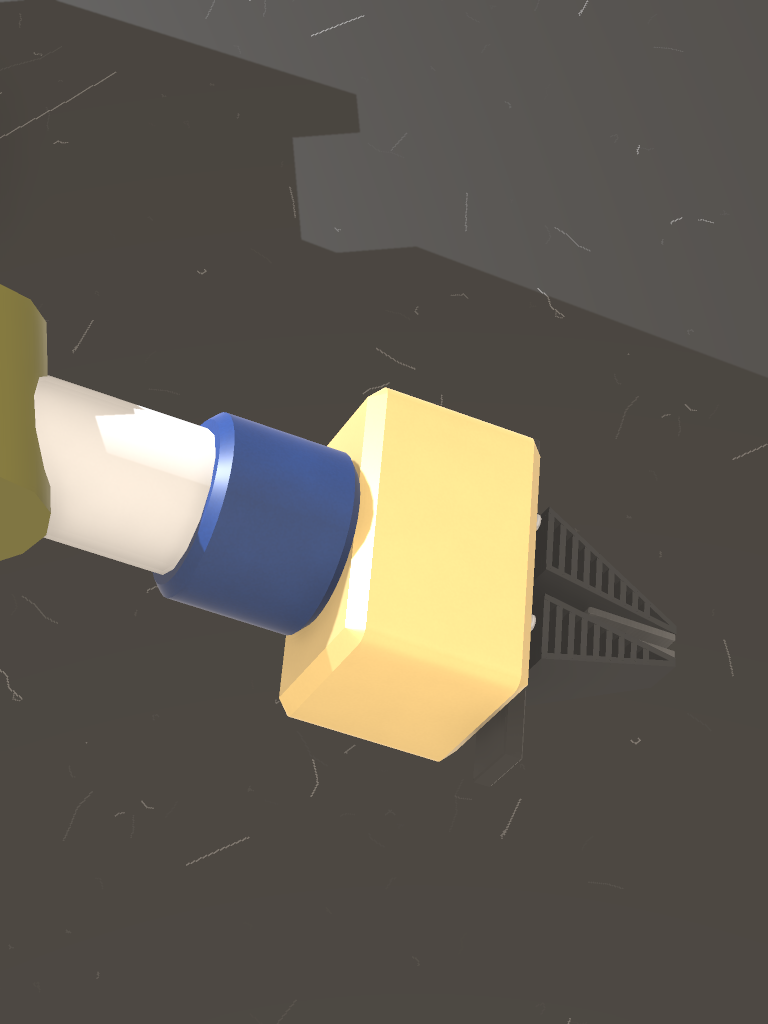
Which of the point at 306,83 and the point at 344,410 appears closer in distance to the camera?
the point at 344,410

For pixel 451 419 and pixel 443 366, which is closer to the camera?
pixel 451 419

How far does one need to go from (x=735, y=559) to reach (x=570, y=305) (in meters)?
0.128

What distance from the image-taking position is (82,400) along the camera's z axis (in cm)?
74.9

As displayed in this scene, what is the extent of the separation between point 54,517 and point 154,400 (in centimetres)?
34.3

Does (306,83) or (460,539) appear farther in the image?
(306,83)

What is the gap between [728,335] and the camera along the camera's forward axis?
3.599ft

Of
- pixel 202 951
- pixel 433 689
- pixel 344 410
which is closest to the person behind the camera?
pixel 433 689

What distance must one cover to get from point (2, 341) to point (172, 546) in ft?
0.236

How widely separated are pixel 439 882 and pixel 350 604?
0.867 ft

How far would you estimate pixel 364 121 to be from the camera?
1148 mm

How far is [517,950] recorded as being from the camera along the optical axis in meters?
0.978

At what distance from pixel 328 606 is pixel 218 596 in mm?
30

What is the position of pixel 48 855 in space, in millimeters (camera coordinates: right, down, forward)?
(-120, 123, 997)

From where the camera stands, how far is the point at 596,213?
1125 millimetres

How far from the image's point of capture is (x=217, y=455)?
2.480ft

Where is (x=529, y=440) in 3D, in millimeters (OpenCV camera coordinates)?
(42, -21, 804)

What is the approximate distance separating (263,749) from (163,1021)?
0.108 meters

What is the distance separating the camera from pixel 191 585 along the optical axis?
757 mm

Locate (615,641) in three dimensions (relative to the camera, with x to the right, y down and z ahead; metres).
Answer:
(0.067, 0.037, 0.803)

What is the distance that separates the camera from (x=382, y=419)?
0.784 metres

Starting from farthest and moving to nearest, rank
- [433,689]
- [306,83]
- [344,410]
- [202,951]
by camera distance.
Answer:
[306,83] > [344,410] > [202,951] > [433,689]

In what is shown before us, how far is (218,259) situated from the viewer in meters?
1.117
